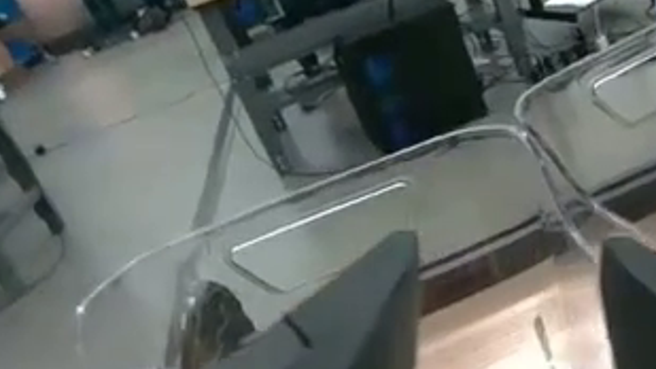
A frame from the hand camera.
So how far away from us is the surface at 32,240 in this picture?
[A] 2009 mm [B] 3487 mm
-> B
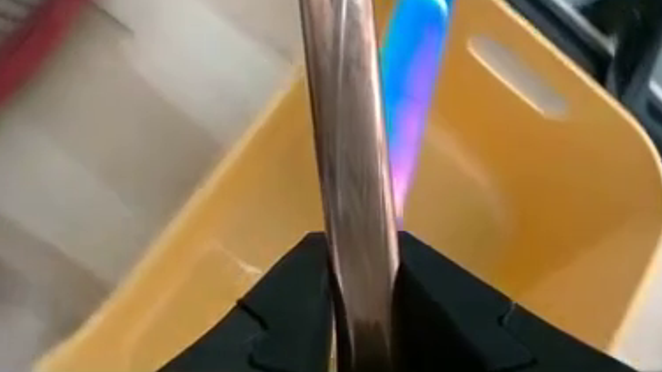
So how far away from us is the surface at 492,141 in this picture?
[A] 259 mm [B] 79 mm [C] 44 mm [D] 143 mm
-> A
